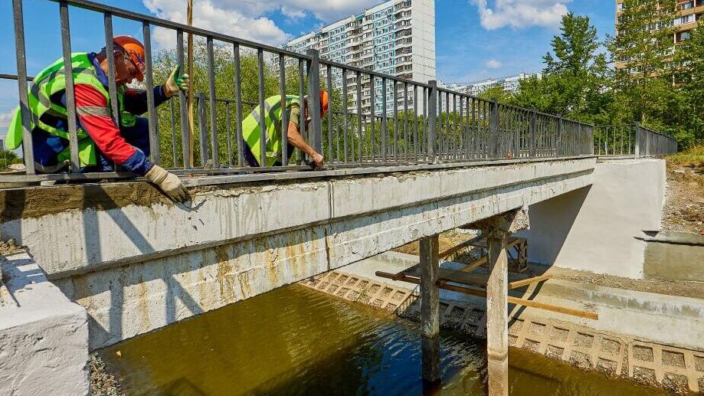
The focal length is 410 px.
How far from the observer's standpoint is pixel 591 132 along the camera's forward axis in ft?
40.7

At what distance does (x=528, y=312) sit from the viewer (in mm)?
11827

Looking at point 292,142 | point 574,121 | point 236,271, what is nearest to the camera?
point 236,271

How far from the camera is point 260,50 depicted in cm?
302

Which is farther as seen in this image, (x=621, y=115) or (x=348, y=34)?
(x=348, y=34)

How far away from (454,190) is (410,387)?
6.57 meters

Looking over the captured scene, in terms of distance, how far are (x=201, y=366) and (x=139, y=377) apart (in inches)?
56.1

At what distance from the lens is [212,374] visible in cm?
1086

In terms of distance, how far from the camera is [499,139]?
7.07 m

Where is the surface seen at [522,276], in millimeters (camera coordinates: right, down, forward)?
(5595, 2520, 13317)

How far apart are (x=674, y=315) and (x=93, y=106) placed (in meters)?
12.2

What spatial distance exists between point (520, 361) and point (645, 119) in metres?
20.4

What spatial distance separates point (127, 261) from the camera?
246 cm

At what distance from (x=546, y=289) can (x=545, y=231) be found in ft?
9.47

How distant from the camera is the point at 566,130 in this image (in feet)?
34.3

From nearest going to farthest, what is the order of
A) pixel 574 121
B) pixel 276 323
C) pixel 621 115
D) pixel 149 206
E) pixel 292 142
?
pixel 149 206 < pixel 292 142 < pixel 574 121 < pixel 276 323 < pixel 621 115

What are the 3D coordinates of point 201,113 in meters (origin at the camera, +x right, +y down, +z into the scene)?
(-1.02, -0.58, 2.77)

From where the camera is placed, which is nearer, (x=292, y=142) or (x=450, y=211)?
(x=292, y=142)

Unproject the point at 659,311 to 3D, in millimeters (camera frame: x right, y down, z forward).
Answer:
(7498, 2734, 9837)

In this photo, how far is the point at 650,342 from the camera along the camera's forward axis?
9856 mm

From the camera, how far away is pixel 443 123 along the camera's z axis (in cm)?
564

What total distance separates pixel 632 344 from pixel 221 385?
396 inches
